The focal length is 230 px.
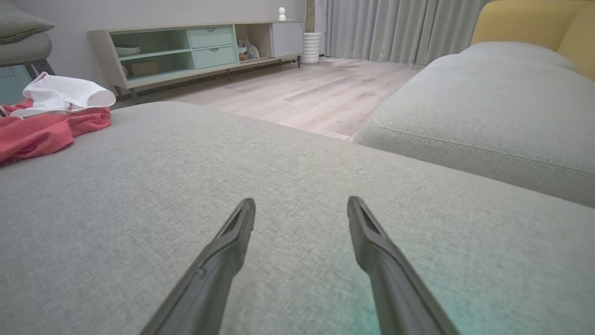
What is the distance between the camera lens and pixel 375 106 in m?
1.553

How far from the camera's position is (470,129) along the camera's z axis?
0.350 m

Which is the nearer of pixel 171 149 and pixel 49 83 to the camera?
pixel 171 149

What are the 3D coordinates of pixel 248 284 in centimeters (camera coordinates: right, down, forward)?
(-2.3, 4.6, 10.6)

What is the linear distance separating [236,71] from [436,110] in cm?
270.5

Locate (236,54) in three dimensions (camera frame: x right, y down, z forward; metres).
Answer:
(-0.557, -1.208, 2.076)

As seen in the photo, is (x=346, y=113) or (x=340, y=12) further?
(x=340, y=12)

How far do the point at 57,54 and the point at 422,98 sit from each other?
2.229 metres

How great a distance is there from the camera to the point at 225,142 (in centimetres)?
24.8

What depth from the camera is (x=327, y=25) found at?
337.3 cm

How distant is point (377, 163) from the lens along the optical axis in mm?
212

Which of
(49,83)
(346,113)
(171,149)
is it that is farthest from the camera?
(346,113)

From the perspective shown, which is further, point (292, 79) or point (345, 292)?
point (292, 79)

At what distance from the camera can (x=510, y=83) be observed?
0.509m

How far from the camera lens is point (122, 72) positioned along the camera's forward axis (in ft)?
4.876

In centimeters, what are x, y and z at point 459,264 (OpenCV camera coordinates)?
(8.2, 4.0, 11.3)

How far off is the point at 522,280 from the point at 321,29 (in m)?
4.046

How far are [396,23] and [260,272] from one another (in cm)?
370.3

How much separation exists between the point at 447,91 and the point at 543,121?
0.178 meters

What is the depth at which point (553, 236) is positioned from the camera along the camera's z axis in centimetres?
13.1

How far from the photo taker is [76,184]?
18.4cm

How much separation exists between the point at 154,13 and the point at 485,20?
2.774m

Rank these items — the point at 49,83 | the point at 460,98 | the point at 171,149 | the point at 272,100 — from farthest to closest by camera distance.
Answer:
the point at 272,100 → the point at 460,98 → the point at 49,83 → the point at 171,149
